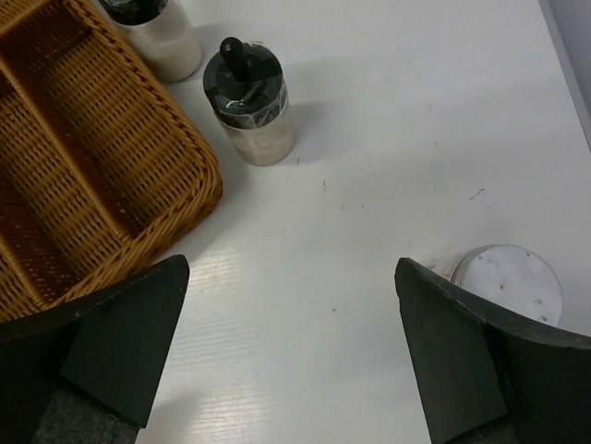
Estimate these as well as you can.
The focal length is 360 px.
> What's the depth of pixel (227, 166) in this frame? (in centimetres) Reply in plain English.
The distance from the camera to pixel (227, 166) is 37.5 centimetres.
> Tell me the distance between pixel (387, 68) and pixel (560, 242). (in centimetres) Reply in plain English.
The distance of pixel (387, 68) from pixel (560, 242) is about 24.4 centimetres.
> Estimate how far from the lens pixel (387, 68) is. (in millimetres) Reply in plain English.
Relative to the camera, pixel (387, 68) sits at a depth of 385 millimetres.
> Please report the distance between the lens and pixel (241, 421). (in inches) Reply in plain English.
Pixel (241, 421) has a depth from the camera of 13.0 inches.
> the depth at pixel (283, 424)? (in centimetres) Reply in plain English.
Pixel (283, 424) lies at roughly 32.8 centimetres from the camera.
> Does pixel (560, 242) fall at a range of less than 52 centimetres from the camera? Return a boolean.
true
